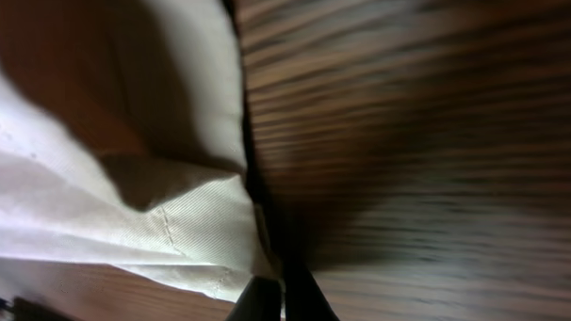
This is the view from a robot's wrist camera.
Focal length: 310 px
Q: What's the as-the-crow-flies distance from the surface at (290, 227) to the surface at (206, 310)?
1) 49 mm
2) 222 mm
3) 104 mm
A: 3) 104 mm
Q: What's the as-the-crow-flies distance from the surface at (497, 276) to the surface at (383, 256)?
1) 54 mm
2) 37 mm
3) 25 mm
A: 3) 25 mm
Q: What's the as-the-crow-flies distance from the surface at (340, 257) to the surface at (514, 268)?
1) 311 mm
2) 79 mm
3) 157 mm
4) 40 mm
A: 4) 40 mm
